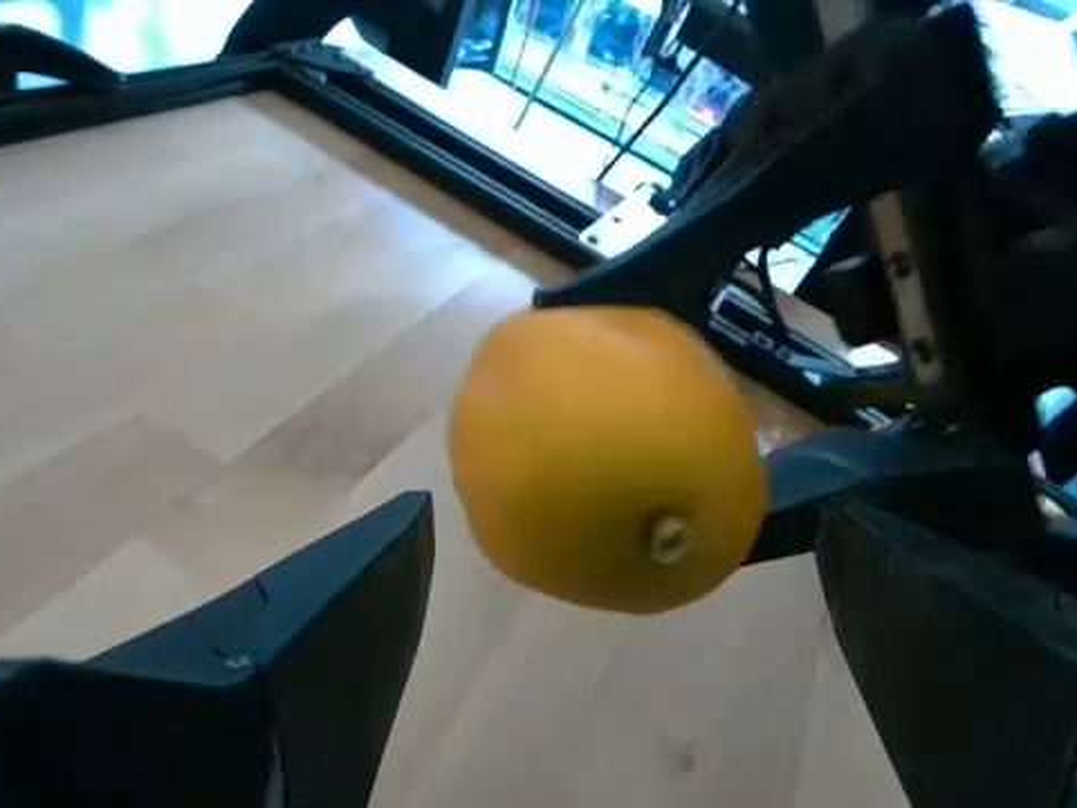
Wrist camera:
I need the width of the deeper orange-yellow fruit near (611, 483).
~5 centimetres
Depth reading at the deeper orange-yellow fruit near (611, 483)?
~12 centimetres
